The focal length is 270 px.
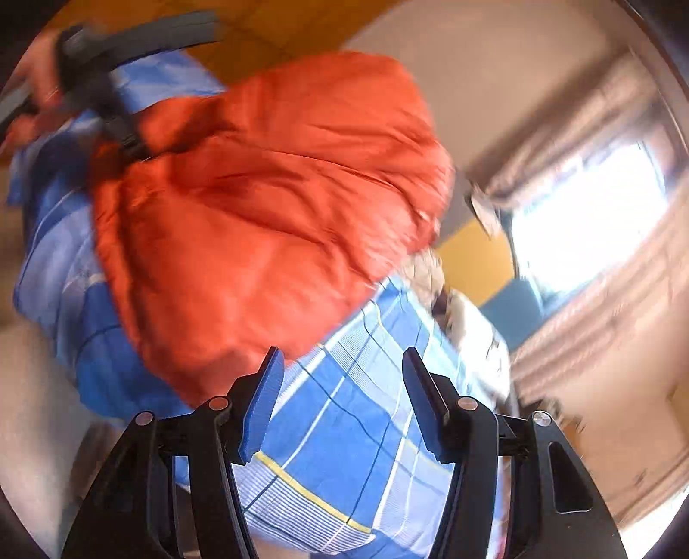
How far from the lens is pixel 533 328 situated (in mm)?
1217

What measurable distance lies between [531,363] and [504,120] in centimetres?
148.4

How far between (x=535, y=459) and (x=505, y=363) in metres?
1.215

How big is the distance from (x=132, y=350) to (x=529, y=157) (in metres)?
1.562

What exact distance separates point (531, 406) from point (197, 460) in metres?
2.125

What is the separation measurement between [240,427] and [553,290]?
6.119ft

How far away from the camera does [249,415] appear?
0.066m

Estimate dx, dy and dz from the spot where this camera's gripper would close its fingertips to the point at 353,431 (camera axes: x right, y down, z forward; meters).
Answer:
(0.007, 0.084, 0.073)

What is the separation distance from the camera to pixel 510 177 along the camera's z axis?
1074 mm

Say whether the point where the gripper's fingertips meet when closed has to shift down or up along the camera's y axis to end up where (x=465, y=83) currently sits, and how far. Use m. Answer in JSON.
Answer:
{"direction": "up", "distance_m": 1.240}

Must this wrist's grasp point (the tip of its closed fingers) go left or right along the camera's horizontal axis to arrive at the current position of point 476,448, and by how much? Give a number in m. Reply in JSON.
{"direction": "right", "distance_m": 0.031}

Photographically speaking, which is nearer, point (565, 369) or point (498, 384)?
point (498, 384)

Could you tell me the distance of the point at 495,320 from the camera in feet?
4.032

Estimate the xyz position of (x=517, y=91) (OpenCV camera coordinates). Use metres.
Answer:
(1.031, -1.168, 0.994)

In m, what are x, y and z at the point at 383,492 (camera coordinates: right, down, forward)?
(0.034, 0.179, 0.181)

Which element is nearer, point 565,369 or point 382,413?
point 382,413

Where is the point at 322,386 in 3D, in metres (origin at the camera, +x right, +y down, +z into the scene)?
(-0.018, 0.080, 0.207)

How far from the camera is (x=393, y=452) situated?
0.709ft

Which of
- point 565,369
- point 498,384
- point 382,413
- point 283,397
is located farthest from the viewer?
point 565,369

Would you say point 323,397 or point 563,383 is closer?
point 323,397

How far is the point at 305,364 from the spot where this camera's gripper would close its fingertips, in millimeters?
88

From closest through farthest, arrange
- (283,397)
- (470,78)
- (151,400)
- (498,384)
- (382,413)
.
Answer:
(151,400) → (283,397) → (382,413) → (498,384) → (470,78)

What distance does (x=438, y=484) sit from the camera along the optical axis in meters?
0.233

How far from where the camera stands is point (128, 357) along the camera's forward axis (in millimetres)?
125

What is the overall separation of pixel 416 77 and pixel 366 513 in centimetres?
182.1

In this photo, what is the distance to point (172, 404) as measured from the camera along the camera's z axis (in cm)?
13.6

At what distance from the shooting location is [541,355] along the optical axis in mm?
1288
